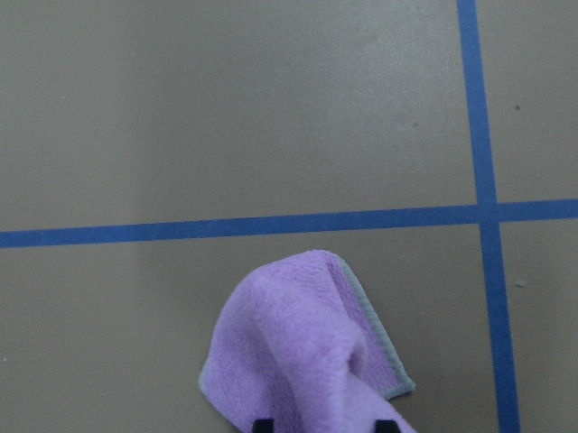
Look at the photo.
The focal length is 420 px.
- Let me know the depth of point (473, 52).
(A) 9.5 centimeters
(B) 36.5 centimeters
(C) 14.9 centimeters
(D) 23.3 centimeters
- D
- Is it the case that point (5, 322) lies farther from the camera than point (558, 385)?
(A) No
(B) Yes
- B
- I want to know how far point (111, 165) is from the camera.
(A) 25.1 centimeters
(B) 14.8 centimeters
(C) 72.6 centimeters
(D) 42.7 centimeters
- A
